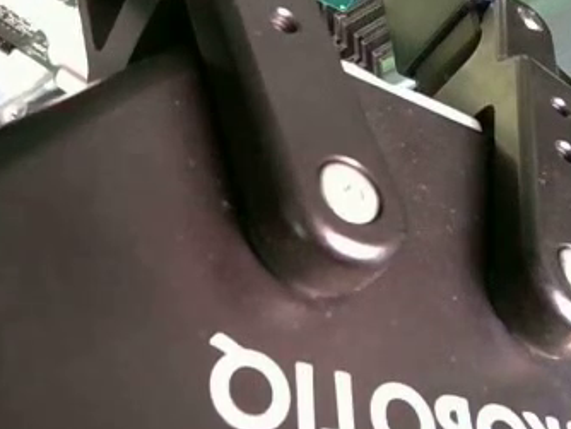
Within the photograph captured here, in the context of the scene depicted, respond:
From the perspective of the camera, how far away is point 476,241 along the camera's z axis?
0.091m

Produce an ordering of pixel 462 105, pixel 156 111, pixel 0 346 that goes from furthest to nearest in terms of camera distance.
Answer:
pixel 462 105 → pixel 156 111 → pixel 0 346

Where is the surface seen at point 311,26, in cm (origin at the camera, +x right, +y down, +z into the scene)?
(0.4, -2.5, 8.8)

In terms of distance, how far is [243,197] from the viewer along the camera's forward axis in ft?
0.244

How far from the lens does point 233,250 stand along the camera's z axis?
0.234 feet

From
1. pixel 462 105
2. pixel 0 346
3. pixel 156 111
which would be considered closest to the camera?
pixel 0 346

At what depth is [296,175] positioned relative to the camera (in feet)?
0.229

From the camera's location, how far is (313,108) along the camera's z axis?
7.7cm

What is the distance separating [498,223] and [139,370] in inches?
2.12

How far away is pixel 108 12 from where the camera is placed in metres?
0.125

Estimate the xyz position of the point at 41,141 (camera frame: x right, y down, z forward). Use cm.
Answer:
(-2.4, -0.7, 6.9)

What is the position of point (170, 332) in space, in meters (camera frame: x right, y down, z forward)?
(-0.010, 0.011, 0.063)

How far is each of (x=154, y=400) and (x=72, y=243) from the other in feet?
0.054

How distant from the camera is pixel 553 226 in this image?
8.6 centimetres

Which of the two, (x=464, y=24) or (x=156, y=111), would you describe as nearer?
(x=156, y=111)

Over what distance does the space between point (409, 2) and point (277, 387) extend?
106 mm

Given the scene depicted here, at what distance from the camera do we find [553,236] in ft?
0.279

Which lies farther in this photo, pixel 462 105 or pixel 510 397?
pixel 462 105

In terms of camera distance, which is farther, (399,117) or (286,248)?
(399,117)

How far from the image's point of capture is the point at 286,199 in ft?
0.225

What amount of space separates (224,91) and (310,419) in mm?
38

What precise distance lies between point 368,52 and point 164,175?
159mm
